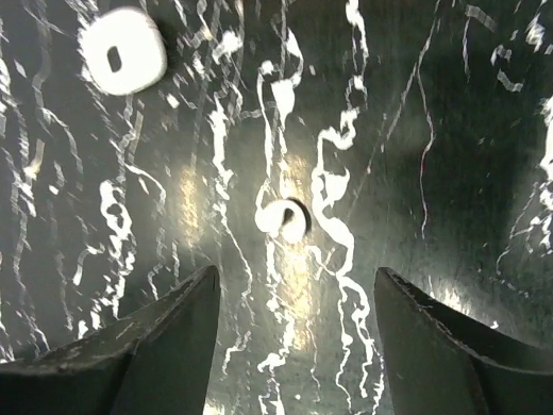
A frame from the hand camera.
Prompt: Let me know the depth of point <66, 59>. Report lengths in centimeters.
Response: 31.5 centimeters.

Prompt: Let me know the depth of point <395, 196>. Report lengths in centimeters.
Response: 23.6 centimeters.

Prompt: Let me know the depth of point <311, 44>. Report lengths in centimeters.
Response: 24.1 centimeters.

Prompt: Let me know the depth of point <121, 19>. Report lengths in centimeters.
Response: 26.6 centimeters.

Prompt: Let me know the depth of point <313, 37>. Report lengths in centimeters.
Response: 24.0 centimeters.

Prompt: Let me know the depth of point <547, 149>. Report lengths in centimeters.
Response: 20.2 centimeters.

